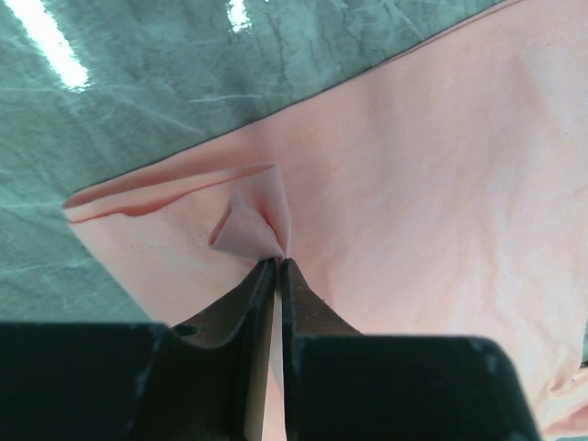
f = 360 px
Query: What's the camera depth reading for the surface at <382, 299>, in centimetres? Return JSON.
Result: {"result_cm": 25.4}
Query: i need the depth for the surface at <408, 277>
Use centimetres. Return JSON.
Result: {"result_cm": 24.8}
Query: Okay, the surface at <199, 336> versus the surface at <63, 16>: which one's closer to the camera? Return JSON.
Result: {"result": "surface at <199, 336>"}
Query: Depth estimate for the surface at <457, 308>, please. Use centimetres. Return JSON.
Result: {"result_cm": 28.1}
